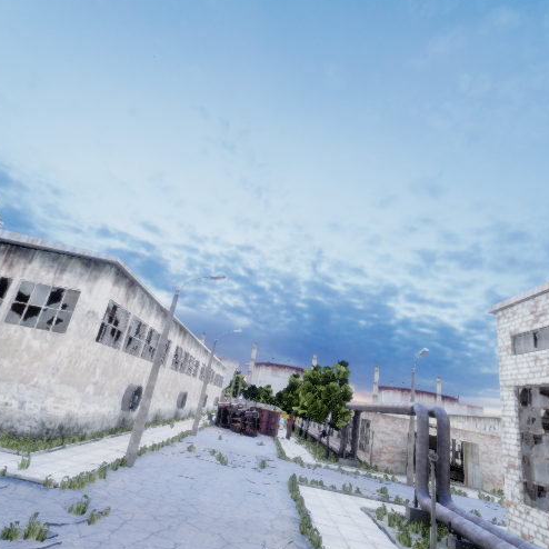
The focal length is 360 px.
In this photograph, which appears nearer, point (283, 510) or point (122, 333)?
point (283, 510)

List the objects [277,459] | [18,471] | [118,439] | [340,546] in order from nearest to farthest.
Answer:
[340,546] < [18,471] < [118,439] < [277,459]

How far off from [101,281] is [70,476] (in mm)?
10299

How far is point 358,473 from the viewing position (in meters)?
28.5

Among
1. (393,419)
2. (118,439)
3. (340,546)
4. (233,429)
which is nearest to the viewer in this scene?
(340,546)

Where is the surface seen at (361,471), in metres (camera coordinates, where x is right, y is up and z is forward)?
(7.42, -16.87, 30.86)

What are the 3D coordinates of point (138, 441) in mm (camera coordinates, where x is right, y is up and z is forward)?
(-6578, -8056, 17169)

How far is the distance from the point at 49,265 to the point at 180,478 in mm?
14054

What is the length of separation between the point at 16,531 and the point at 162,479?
832cm

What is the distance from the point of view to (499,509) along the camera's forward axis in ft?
83.5

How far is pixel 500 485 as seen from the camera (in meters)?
34.2

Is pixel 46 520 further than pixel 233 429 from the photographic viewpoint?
No

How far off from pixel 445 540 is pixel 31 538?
1519 centimetres

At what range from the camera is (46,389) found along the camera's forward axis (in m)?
18.5

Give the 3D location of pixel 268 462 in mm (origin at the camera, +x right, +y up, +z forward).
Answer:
(-476, -13582, 25894)

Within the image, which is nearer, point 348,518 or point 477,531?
point 477,531

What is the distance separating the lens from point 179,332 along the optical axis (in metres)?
38.4

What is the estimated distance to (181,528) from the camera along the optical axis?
35.3 feet

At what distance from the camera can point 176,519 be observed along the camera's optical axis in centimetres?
1138

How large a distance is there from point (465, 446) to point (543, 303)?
80.2ft

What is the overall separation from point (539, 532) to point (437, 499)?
154 inches

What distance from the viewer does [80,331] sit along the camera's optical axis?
64.1ft

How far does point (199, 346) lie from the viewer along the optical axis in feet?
166
